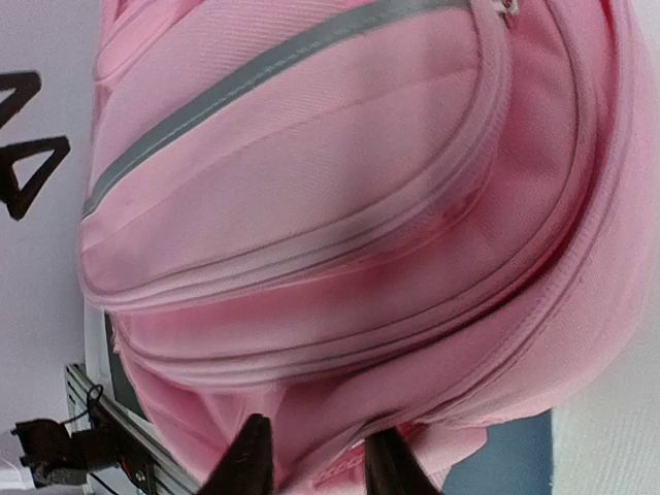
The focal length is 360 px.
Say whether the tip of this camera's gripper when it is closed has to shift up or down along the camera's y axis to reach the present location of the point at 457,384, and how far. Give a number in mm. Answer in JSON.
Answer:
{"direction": "up", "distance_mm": 19}

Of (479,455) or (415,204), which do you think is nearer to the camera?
(415,204)

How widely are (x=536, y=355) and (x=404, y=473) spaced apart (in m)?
0.044

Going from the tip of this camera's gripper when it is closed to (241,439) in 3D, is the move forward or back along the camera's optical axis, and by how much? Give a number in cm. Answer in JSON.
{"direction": "back", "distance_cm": 2.0}

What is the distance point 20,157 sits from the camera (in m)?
0.216

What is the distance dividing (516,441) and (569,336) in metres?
0.111

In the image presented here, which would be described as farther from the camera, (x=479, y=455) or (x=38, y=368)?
(x=38, y=368)

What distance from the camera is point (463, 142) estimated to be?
0.101 metres

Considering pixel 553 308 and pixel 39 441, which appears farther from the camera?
pixel 39 441

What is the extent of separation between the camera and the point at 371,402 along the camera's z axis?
0.260ft

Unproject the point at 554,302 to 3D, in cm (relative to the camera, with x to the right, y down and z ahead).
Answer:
(5.9, 1.4, 7.7)

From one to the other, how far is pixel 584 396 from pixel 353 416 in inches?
6.09

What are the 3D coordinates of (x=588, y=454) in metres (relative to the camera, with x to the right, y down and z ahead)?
(0.149, 0.116, 0.137)

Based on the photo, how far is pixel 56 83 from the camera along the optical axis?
17.29 inches

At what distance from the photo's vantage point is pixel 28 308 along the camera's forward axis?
1.435ft

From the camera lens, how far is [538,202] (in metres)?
0.087

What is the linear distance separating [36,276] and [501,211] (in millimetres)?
631

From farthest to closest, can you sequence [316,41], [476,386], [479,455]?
[479,455] > [316,41] > [476,386]

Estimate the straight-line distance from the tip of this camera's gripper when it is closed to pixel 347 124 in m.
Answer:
0.099

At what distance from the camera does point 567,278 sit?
7.7 centimetres

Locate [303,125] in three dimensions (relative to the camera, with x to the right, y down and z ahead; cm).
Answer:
(-0.7, -4.6, 12.8)

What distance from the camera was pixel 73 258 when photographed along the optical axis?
50.6 centimetres

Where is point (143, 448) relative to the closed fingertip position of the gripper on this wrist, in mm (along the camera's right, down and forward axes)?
(-227, 201, 267)

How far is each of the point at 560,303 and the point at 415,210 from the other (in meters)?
0.051

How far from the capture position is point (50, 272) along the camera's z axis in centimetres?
47.0

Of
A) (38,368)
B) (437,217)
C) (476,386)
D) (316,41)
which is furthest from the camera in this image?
(38,368)

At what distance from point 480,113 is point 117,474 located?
0.633m
